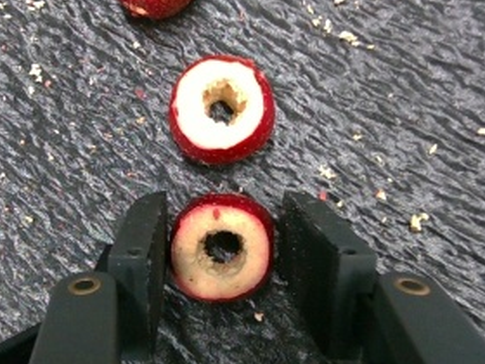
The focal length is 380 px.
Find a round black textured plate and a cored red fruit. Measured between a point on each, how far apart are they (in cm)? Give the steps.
Round black textured plate: at (44, 151), depth ≈ 12.7 cm
Cored red fruit: at (222, 226), depth ≈ 10.0 cm
Gap in the image plane ≈ 6.2 cm
Depth gap = 12.7 - 10.0 = 2.7 cm
Straight-line distance = √(gap in the image plane² + depth gap²) = √(6.2² + 2.7²) = 6.8 cm
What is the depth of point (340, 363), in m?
0.10
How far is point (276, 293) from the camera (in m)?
0.11
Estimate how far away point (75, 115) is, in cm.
12.7
